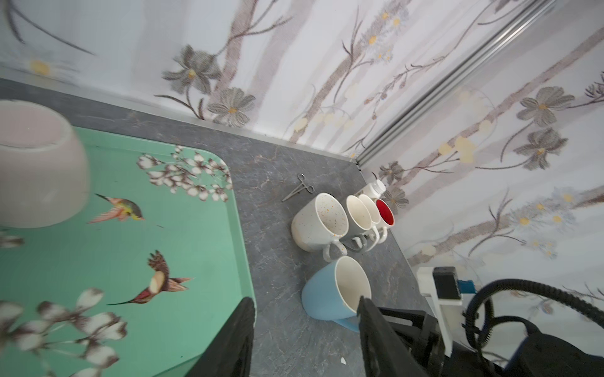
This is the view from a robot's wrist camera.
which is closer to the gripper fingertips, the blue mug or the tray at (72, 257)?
The blue mug.
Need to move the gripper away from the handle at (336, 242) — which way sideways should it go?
Left.
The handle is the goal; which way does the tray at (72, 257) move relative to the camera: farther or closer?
Farther.
